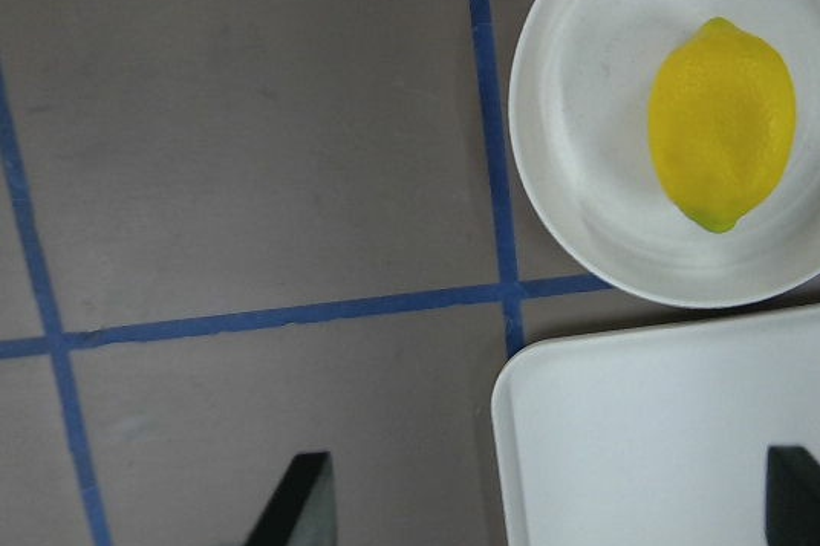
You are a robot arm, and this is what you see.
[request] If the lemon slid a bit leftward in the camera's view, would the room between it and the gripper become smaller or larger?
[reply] smaller
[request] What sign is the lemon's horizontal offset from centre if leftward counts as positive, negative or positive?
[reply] negative
